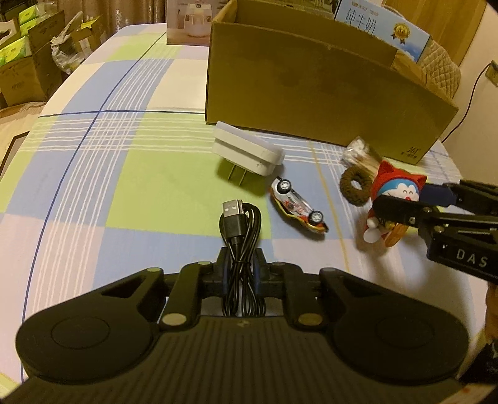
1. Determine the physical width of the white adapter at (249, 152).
It measures about 2.9cm.
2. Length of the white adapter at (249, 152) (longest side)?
It comes to about 6.1cm.
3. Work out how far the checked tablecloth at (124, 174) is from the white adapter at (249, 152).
About 12.7cm apart.
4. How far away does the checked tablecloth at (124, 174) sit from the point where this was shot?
Somewhere near 21.1cm.
